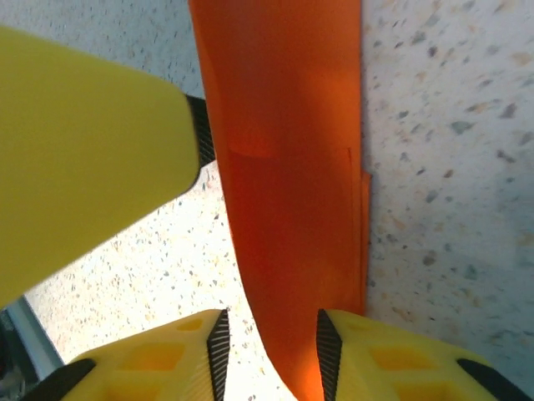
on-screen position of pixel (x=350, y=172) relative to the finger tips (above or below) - above
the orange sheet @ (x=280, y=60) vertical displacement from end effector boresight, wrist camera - up by 7 cm
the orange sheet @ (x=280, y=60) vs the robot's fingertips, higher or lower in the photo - higher
